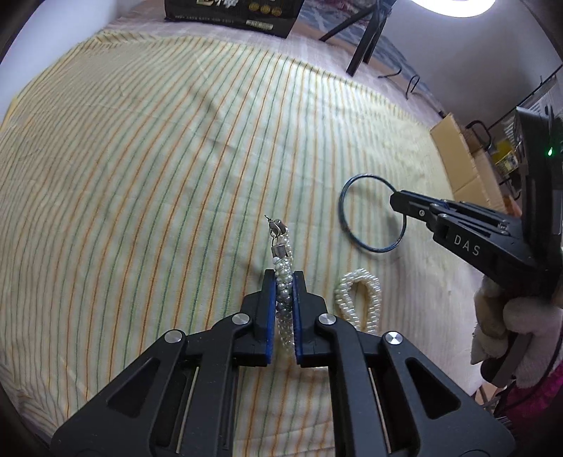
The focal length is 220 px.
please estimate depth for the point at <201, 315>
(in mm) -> 112 mm or so.
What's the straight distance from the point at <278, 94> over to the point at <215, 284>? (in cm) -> Around 19.4 cm.
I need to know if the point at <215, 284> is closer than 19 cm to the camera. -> Yep.
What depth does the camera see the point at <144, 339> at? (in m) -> Estimated at 0.094 m.
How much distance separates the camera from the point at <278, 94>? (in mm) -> Approximately 201 mm.
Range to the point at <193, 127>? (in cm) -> The camera is 15.1 cm from the point at <193, 127>.
